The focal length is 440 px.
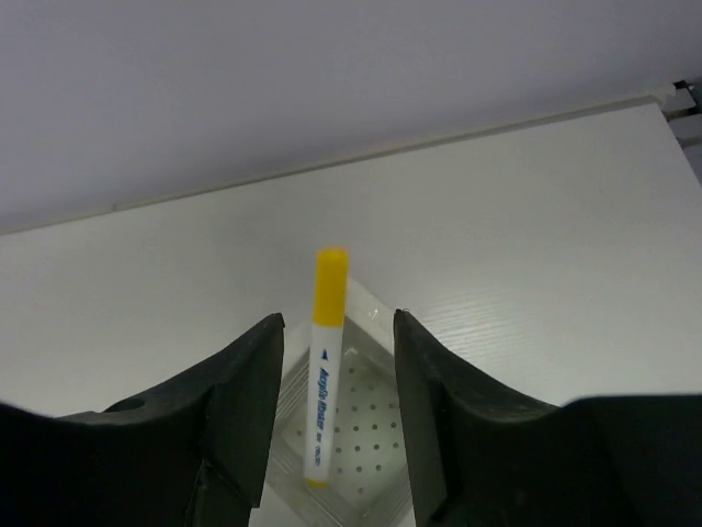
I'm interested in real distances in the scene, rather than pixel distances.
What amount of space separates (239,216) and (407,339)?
28.5 centimetres

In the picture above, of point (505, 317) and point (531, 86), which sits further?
point (531, 86)

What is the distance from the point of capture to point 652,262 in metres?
0.336

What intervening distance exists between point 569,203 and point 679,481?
370mm

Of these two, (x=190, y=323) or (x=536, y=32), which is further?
(x=190, y=323)

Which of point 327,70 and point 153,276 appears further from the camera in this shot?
point 153,276

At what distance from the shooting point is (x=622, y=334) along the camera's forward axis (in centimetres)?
31.8

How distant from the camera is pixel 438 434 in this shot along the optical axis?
7.0 cm

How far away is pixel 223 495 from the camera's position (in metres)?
0.080

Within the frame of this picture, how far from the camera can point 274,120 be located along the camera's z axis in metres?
0.329

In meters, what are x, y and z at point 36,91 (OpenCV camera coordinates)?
(-0.194, -0.107, 0.262)

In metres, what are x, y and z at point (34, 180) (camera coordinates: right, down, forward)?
(-0.251, -0.068, 0.338)

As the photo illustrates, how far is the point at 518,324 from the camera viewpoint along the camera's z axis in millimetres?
325

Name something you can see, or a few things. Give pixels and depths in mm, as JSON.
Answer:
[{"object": "yellow-capped pen", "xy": [324, 374], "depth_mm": 177}]

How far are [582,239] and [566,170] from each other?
2.55 inches

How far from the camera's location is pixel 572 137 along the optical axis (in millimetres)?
380

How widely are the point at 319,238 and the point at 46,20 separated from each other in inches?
8.52

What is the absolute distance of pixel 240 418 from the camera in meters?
0.091
